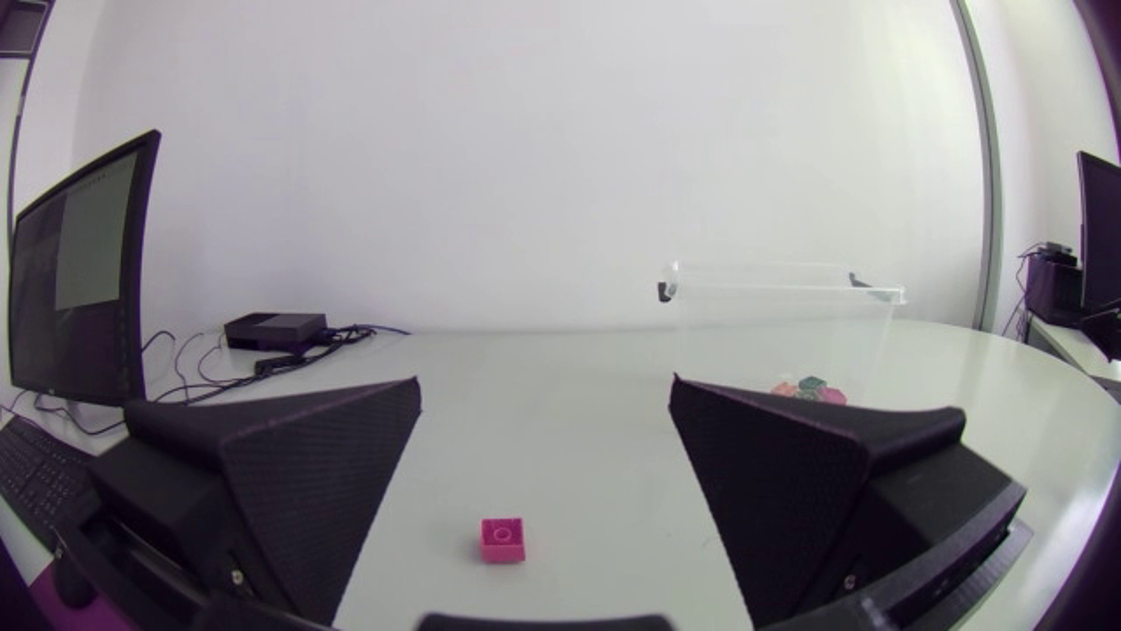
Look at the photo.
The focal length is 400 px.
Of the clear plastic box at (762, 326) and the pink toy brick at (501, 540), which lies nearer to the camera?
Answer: pink toy brick
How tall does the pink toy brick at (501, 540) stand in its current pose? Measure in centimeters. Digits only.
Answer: 2.4
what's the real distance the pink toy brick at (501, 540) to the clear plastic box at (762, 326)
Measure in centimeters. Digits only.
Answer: 30.3
